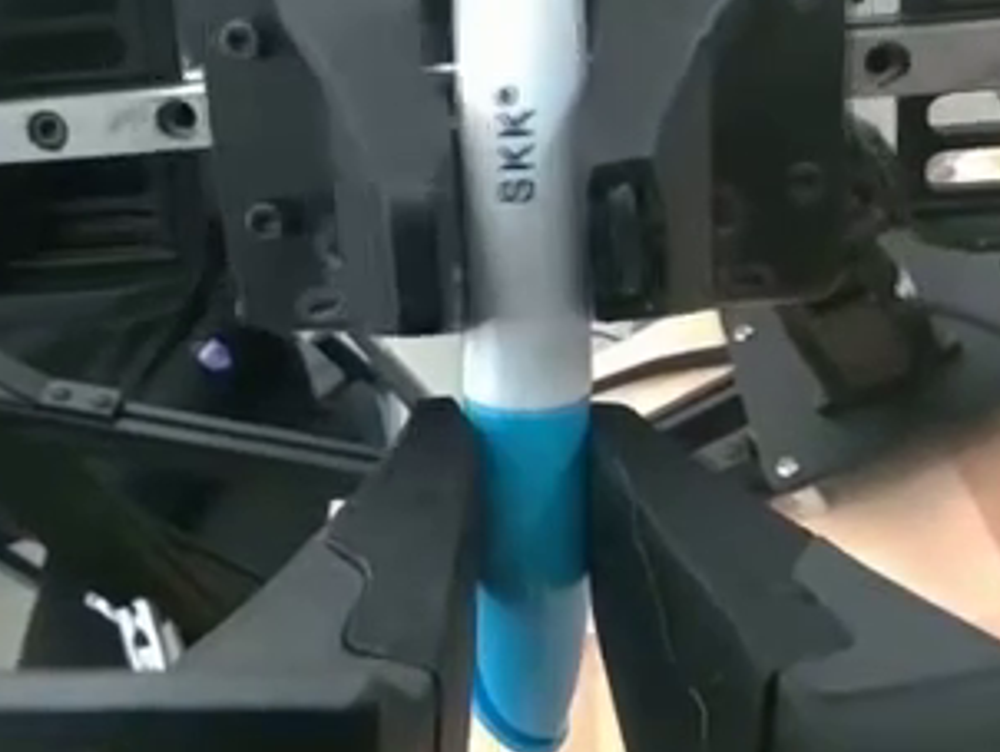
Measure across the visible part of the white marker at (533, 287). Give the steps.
Real size ≈ 1.1 cm
Edges: (469, 289), (585, 287)
Size in pixels = √((585 - 469)² + (289 - 287)²) = 116 px
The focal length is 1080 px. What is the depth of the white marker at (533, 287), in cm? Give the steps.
Depth = focal length · real size / size in pixels = 1080 · 1.1 / 116 = 10.2 cm
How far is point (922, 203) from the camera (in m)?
0.167
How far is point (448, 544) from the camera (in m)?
0.075
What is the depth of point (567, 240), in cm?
9.8
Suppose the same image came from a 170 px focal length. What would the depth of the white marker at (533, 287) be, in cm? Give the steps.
Depth = focal length · real size / size in pixels = 170 · 1.1 / 116 = 1.6 cm
